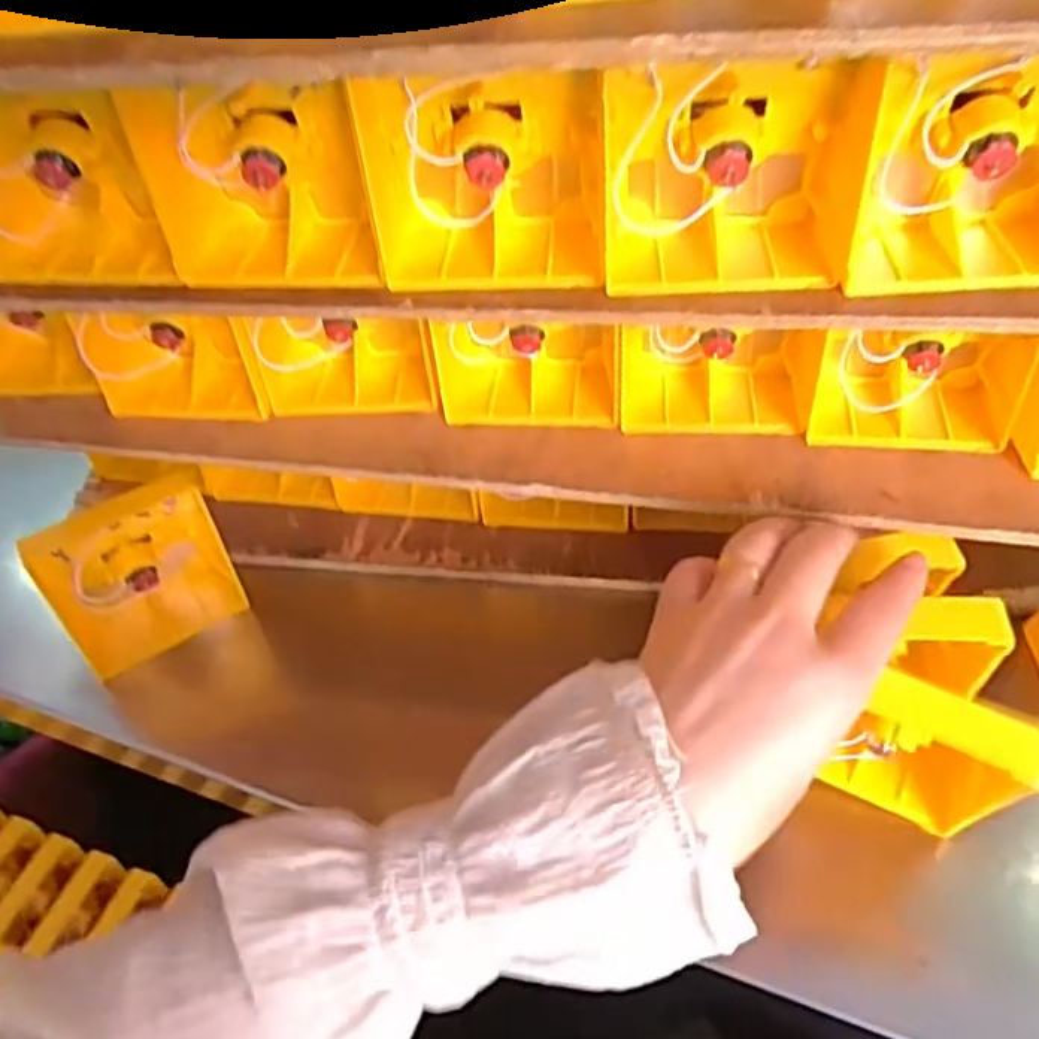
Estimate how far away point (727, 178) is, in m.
0.280
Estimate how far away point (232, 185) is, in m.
0.306
